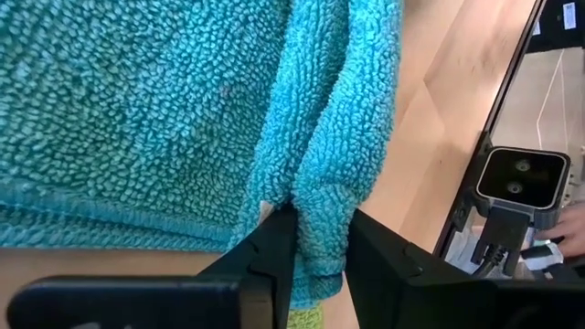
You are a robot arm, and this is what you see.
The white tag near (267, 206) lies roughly 1 inch from the fingertips.
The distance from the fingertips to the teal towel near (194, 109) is 2 inches.
